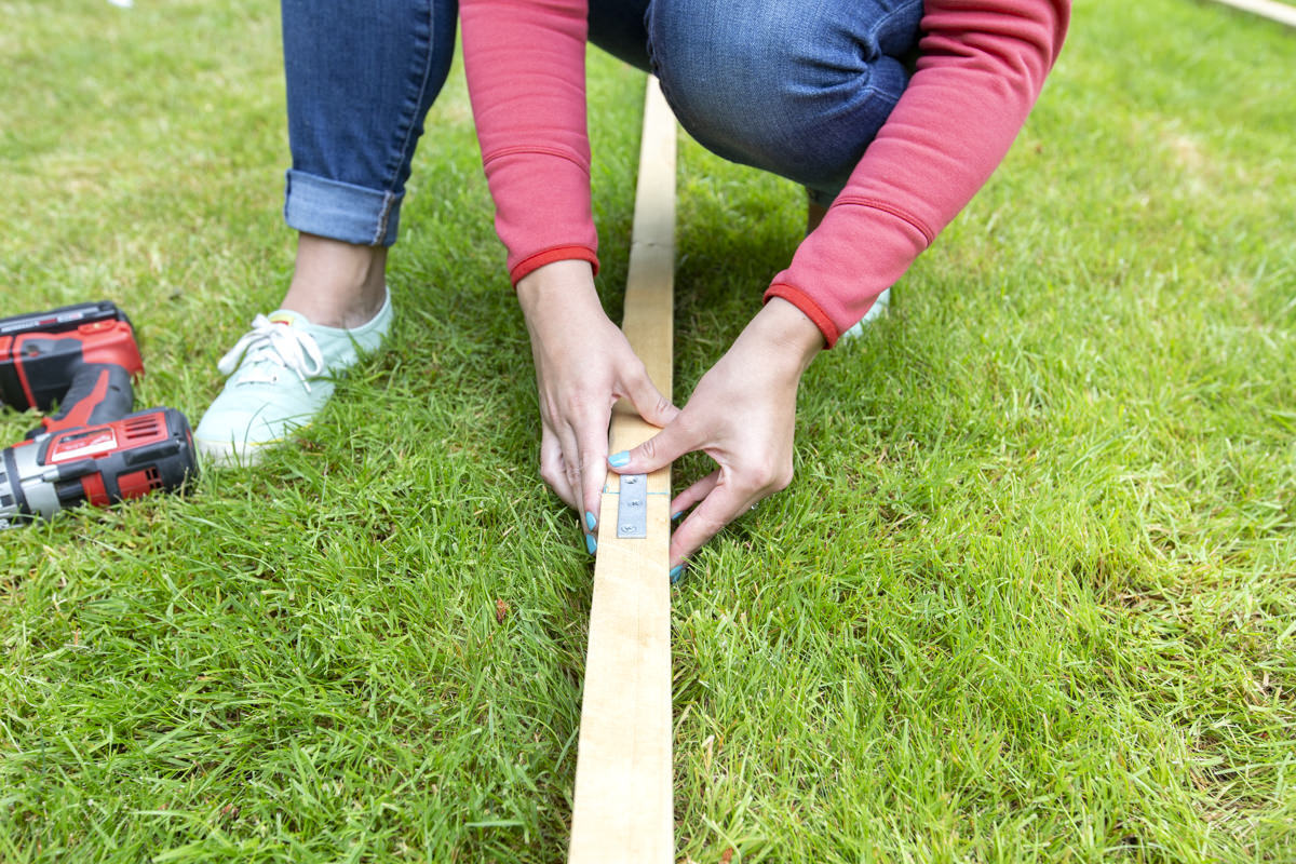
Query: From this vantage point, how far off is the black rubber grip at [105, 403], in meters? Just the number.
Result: 0.895
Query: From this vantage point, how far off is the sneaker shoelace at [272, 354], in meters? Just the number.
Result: 0.878
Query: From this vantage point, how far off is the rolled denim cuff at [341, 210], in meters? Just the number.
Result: 0.876
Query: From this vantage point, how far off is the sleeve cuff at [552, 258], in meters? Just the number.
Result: 0.728
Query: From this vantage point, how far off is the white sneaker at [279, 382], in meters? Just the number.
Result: 0.881
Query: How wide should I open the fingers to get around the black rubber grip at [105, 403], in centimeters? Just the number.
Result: 5.2
